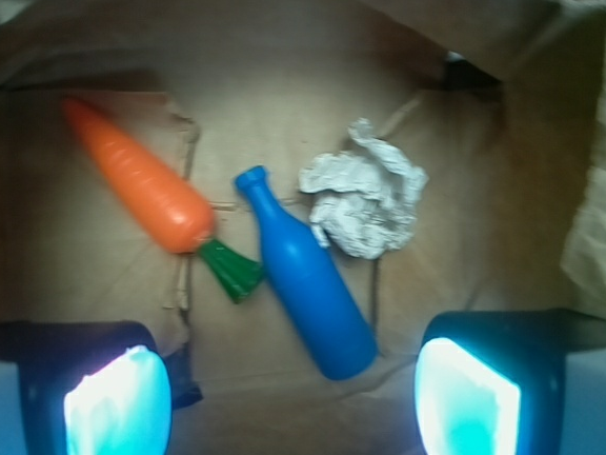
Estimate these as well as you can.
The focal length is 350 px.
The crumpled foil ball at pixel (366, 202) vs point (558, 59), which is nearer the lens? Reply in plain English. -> Of the crumpled foil ball at pixel (366, 202) and point (558, 59), the camera is closer to point (558, 59).
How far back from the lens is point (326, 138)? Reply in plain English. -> The photo places point (326, 138) at a depth of 0.188 m.
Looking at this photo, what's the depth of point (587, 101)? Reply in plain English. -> The photo places point (587, 101) at a depth of 0.106 m.
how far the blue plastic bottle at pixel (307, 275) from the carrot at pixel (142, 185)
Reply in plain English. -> Between the blue plastic bottle at pixel (307, 275) and the carrot at pixel (142, 185), the distance is 0.084 m.
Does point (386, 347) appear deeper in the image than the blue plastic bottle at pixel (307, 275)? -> Yes.
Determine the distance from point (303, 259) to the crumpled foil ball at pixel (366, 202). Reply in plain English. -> Point (303, 259) and the crumpled foil ball at pixel (366, 202) sit about 0.039 m from each other.
